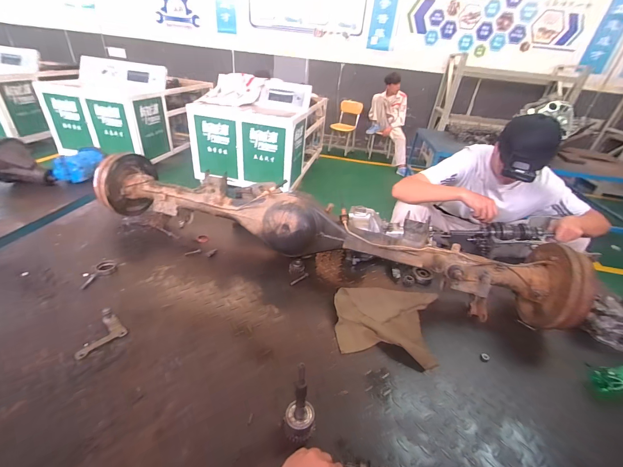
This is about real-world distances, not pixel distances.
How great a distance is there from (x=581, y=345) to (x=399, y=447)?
2.105 feet

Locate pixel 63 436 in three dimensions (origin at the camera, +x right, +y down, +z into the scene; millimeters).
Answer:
(-421, 345, 470)

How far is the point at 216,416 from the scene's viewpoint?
1.717 feet

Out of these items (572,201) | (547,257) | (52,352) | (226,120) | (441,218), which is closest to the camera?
(52,352)

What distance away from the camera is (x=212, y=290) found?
32.32 inches

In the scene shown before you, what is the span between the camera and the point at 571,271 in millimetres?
720

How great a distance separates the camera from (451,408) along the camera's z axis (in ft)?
1.925

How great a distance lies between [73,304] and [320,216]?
0.704m

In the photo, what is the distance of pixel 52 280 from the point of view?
30.69 inches

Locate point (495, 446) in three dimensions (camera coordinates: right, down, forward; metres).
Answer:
(0.356, 0.412, 0.535)

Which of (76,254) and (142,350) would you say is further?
(76,254)

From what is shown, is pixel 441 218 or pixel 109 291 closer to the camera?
pixel 109 291

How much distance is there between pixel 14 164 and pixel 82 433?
52.05 inches

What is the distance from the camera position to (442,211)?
1479 mm

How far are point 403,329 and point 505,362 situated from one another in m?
0.264

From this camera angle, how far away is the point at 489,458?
0.515 meters

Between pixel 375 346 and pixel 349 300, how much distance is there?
5.98 inches

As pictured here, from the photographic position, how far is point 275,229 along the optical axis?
0.844m

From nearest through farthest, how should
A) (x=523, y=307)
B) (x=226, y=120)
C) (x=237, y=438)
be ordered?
1. (x=237, y=438)
2. (x=523, y=307)
3. (x=226, y=120)

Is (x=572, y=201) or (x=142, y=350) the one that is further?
(x=572, y=201)

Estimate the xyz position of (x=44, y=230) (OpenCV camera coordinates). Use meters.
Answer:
(-0.942, -0.012, 0.975)

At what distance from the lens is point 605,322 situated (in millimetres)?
751

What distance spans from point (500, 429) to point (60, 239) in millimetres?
1337
